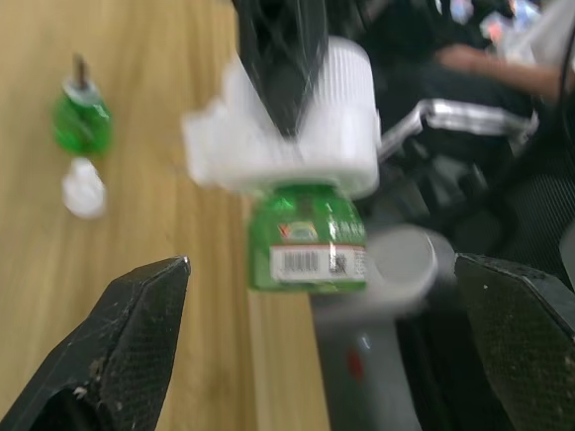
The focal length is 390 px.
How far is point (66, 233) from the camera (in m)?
0.277
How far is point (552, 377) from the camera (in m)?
0.065
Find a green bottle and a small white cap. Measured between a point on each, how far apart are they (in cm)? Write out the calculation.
Green bottle: pixel (309, 242), depth ≈ 12.7 cm
Small white cap: pixel (83, 188), depth ≈ 28.0 cm
Offset across the image ≈ 15.8 cm
Depth offset = 28.0 - 12.7 = 15.3 cm
Straight-line distance = √(offset across the image² + depth offset²) = √(15.8² + 15.3²) = 22.0 cm
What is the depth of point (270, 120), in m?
0.126
